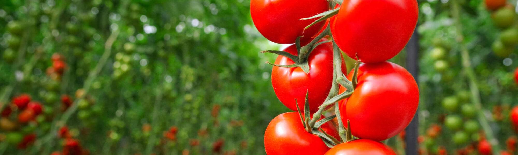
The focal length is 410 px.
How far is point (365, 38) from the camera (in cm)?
30.6
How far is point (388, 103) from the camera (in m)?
0.308
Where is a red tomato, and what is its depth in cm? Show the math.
Position in the image: (380, 100)
Edge pixels: (357, 136), (402, 67)
Apparent size = √((402 − 357)² + (136 − 67)²) = 82 px
True size ≈ 6.3 cm
Depth = focal length × true size / apparent size = 410 × 6.3 / 82 = 31.5 cm
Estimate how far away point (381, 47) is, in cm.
30.7
